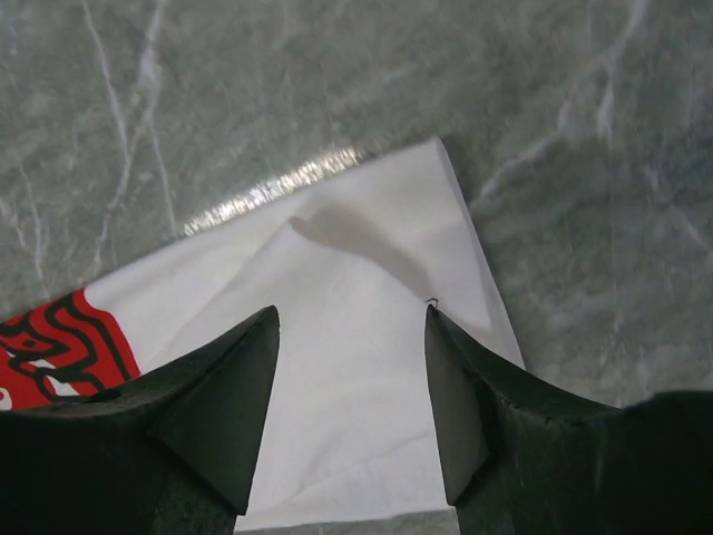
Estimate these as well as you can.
the spot at column 145, row 454 depth estimate ... 61 millimeters
closer: the spot at column 563, row 204 or the spot at column 89, row 405 ... the spot at column 89, row 405
closer to camera (the spot at column 400, row 86 vs the spot at column 388, row 451) ... the spot at column 400, row 86
the spot at column 217, row 91 depth from viewpoint ... 218 millimeters
the spot at column 624, row 129 camera depth ... 179 millimeters
